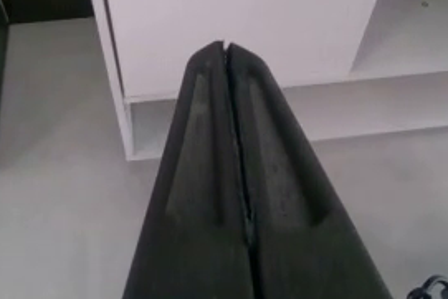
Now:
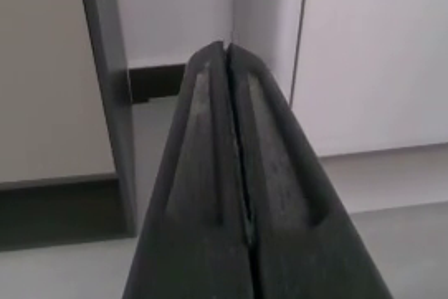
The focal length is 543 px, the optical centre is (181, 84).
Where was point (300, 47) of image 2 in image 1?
out of view
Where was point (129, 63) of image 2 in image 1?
out of view
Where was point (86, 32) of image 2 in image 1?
out of view
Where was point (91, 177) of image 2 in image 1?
out of view
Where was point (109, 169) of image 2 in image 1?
out of view
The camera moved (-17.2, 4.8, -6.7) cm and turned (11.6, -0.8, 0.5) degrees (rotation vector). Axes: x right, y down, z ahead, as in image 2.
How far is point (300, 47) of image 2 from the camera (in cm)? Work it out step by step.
In image 1: out of view, so can't triangulate
Depth: about 53.2 cm
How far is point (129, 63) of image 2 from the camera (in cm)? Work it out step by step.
In image 1: out of view, so can't triangulate
Depth: about 86.1 cm
